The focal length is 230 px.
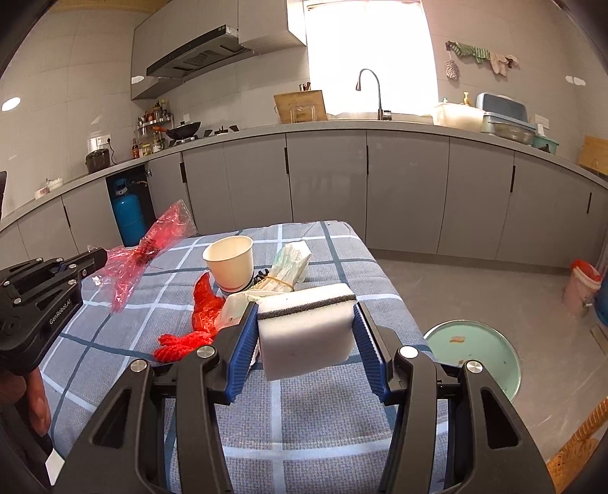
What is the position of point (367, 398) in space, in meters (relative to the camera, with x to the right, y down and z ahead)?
(0.060, 0.143, 0.187)

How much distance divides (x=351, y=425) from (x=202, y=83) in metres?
2.468

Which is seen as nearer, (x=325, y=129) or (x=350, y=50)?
(x=325, y=129)

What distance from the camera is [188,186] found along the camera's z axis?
59.52 inches

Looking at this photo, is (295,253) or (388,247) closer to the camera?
(295,253)

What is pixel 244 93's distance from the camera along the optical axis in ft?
5.258

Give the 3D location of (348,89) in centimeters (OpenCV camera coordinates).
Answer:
(31.5, -114.9, 138.0)

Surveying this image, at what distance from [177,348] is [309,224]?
0.436m

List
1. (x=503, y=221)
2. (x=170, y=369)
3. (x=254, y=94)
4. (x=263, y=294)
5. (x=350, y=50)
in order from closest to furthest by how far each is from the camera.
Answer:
(x=170, y=369) < (x=263, y=294) < (x=503, y=221) < (x=350, y=50) < (x=254, y=94)

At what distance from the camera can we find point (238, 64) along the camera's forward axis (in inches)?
58.11

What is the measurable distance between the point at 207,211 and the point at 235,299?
4.856 feet

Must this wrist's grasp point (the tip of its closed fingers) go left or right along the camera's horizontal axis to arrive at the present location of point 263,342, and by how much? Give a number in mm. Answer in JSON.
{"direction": "left", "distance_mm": 21}

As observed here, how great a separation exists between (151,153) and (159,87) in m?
0.742

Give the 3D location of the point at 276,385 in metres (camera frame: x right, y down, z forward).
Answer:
(-0.029, 0.140, 0.212)

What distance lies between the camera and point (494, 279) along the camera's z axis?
1.017 metres

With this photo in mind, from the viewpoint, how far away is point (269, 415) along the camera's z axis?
0.588ft

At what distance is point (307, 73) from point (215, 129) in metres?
0.968

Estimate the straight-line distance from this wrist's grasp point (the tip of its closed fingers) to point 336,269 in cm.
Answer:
27.5

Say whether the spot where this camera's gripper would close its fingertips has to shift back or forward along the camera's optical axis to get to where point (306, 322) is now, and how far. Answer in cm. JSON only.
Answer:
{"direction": "back", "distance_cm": 2.0}

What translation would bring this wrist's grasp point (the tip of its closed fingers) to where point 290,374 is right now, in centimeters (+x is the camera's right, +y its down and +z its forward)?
(-1.0, 4.1, 0.2)

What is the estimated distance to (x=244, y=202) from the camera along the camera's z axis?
4.678ft

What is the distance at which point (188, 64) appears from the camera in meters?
1.373

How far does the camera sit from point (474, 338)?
0.365 metres

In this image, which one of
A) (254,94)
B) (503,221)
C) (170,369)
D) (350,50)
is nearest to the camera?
(170,369)

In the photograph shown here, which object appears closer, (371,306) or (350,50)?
(371,306)

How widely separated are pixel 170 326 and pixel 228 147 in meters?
1.263

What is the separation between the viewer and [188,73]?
154.5 cm
